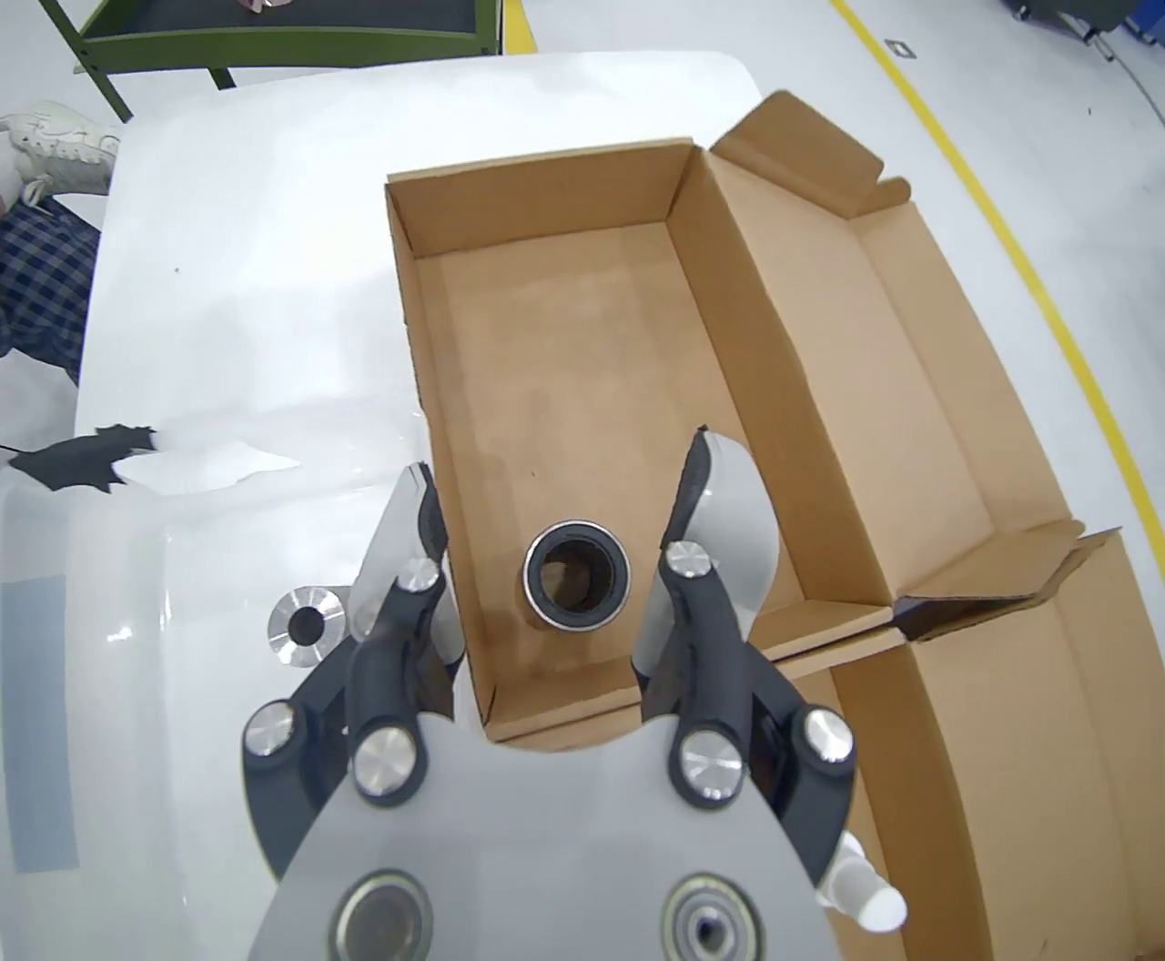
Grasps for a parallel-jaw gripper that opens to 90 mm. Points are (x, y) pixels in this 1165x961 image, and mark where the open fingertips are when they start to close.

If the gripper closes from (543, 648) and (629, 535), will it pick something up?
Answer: Yes

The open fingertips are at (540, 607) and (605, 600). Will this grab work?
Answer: No

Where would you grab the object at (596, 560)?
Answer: [[560, 507], [582, 645]]

